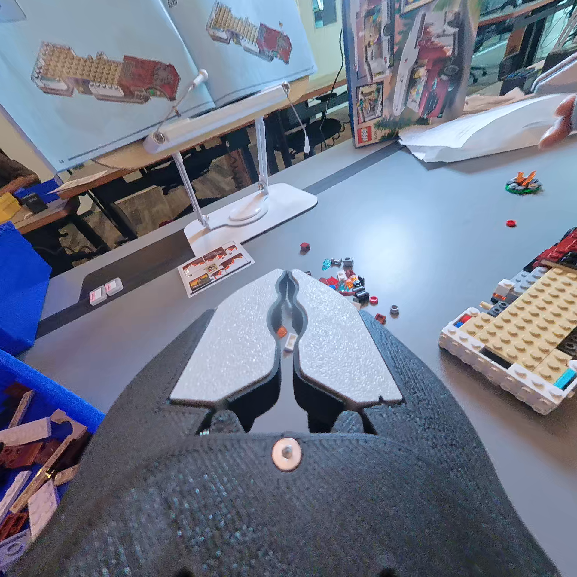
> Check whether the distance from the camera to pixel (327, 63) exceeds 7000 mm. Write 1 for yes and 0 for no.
0
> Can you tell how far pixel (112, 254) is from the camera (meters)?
Maybe 0.473 m.
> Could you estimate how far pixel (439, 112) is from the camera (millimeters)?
Approximately 507 mm.
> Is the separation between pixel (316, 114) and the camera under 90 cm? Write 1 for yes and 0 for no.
0
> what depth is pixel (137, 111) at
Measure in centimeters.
It's 25.7 cm away.
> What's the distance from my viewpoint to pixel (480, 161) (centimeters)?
Depth: 37.2 cm.
